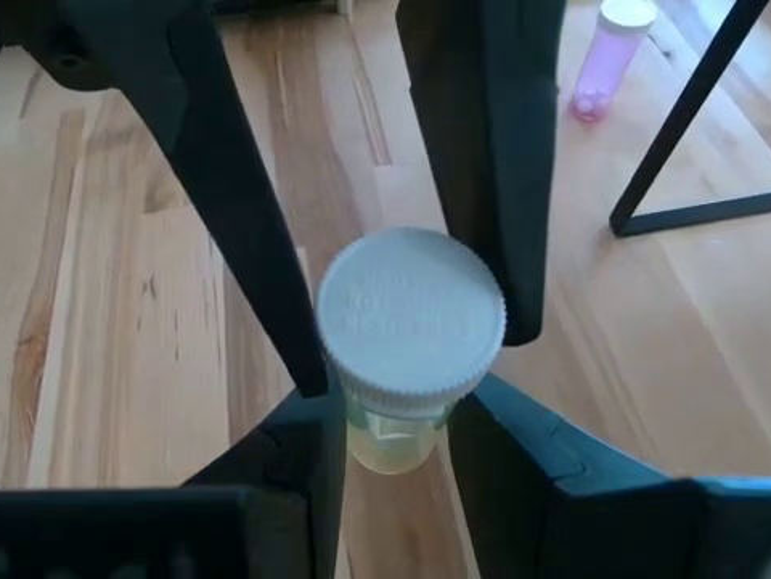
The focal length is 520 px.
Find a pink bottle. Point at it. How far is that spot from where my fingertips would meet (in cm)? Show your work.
Where the fingertips would meet: at (401, 380), depth ~ 10.9 cm
Pink bottle: at (622, 45), depth ~ 26.7 cm
Forward = object depth - fingertip depth = 26.7 - 10.9 = 15.8 cm
Right of the fingertips ~ 13.0 cm
Down from the fingertips ~ -14.5 cm
Total distance = sqrt(forward**2 + right**2 + down**2) = sqrt(15.8**2 + 13.0**2 + (-14.5)**2) = 25.1 cm
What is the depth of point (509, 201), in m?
0.08
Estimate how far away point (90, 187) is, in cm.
30.4
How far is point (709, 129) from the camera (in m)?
0.30
